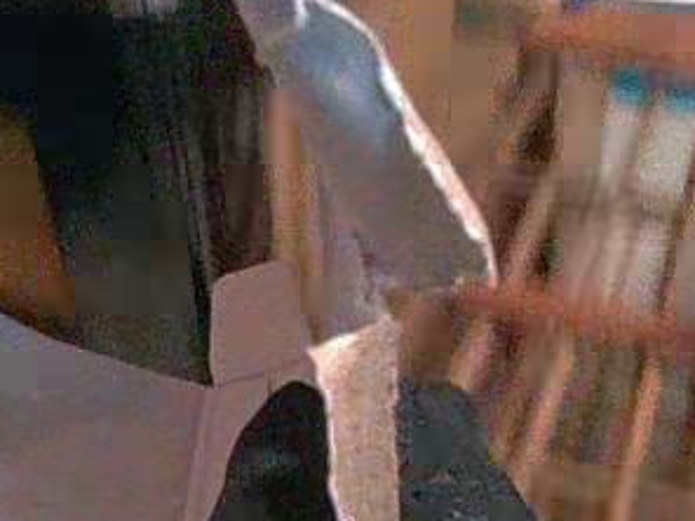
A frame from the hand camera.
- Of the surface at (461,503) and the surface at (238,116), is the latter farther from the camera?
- Yes.
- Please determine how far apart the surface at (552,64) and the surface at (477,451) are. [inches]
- Approximately 32.1 inches.
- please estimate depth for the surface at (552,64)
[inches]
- Approximately 33.5 inches.
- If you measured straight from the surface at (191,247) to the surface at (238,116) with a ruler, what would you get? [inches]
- Approximately 2.4 inches.
